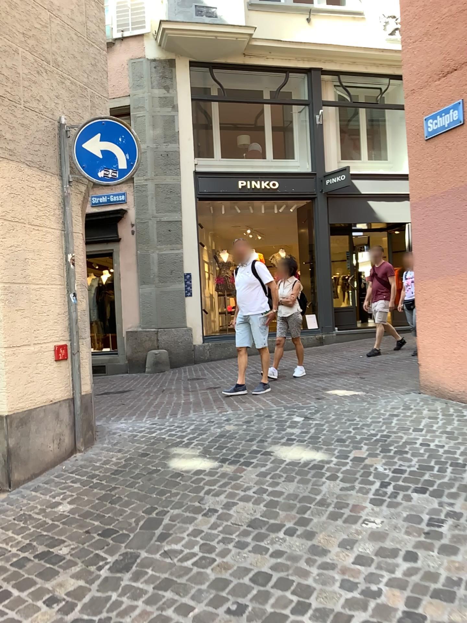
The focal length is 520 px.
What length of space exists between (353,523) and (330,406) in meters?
2.01

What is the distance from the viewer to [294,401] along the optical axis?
16.2ft

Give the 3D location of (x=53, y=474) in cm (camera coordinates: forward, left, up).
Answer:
(376, 131, -119)

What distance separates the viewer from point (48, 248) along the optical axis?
400 cm

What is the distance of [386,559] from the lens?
2.34m

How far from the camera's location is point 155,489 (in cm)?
338

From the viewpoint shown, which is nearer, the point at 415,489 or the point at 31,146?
the point at 415,489

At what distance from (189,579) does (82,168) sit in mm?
3181

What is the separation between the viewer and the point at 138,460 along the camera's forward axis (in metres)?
3.91

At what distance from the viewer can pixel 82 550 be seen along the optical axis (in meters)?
2.72

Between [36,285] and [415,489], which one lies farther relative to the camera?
[36,285]

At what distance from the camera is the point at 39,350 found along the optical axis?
3863 mm

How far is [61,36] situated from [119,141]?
1.07 meters

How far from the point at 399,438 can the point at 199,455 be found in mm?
1456

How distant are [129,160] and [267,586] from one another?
10.8ft

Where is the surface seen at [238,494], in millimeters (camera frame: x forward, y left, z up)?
(3172, -24, -1123)

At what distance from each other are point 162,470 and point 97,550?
1007 mm

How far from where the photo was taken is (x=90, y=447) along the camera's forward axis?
4301mm

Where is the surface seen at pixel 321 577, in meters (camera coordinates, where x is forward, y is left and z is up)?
(2.27, -0.38, -1.16)

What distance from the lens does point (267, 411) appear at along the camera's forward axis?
4.73 meters
